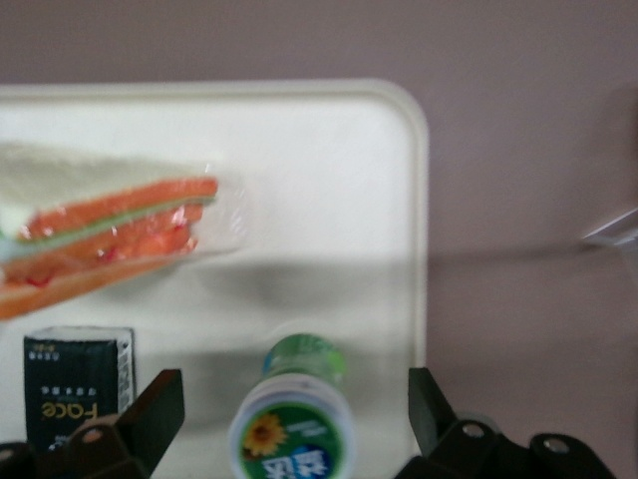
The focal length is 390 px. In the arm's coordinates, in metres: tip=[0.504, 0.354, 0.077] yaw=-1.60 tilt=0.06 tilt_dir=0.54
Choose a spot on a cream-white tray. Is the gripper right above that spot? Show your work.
Cream-white tray: pixel (330, 179)
Where the gripper would land: (313, 313)
Offset right in the picture ~ 0.013 m
Offset up in the picture ~ 0.084 m
Picture right, in the arm's axes = (cos(yaw), sin(yaw)) = (cos(-1.60), sin(-1.60)) = (-0.029, -1.000)
Picture up, in the arm's axes = (-sin(yaw), cos(yaw)) = (1.000, -0.029)
Move = offset right * picture right + offset up * picture up = 0.013 * (-0.029, -1.000) + 0.084 * (1.000, -0.029) = (0.084, -0.015) m
Goal = tip + move = (0.504, 0.354) + (0.084, -0.015) = (0.588, 0.339) m
Distance to move = sqrt(0.084**2 + (-0.015)**2) = 0.085 m
Lined up (within 0.02 m)? 0.085 >= 0.02, so no
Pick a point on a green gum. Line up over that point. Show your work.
Green gum: pixel (297, 419)
Where the gripper would land: (313, 313)
Offset right in the picture ~ -0.001 m
Offset up in the picture ~ -0.022 m
Picture right, in the arm's axes = (cos(yaw), sin(yaw)) = (cos(-1.60), sin(-1.60)) = (-0.029, -1.000)
Picture up, in the arm's axes = (-sin(yaw), cos(yaw)) = (1.000, -0.029)
Move = offset right * picture right + offset up * picture up = -0.001 * (-0.029, -1.000) + (-0.022) * (1.000, -0.029) = (-0.022, 0.002) m
Goal = tip + move = (0.504, 0.354) + (-0.022, 0.002) = (0.482, 0.356) m
Distance to move = sqrt((-0.022)**2 + 0.002**2) = 0.022 m
Lined up before moving (within 0.02 m)? 0.022 >= 0.02, so no
